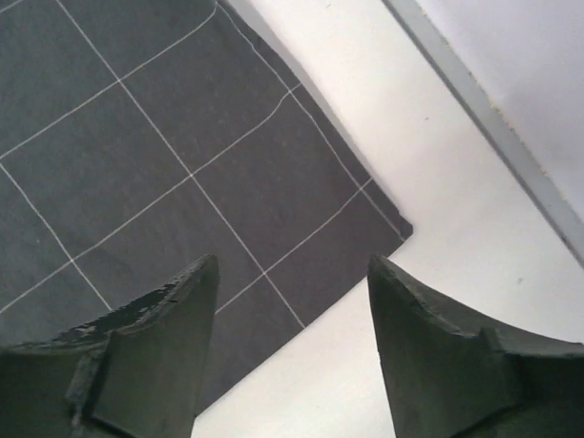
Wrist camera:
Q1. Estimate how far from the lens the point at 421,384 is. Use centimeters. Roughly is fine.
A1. 9 cm

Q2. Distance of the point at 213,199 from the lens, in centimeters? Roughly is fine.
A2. 27 cm

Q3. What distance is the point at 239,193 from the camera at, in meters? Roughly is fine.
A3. 0.27 m

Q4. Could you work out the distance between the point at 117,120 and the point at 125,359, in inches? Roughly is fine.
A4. 9 in

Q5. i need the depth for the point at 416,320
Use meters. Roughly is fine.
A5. 0.09 m

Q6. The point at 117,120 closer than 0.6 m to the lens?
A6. yes

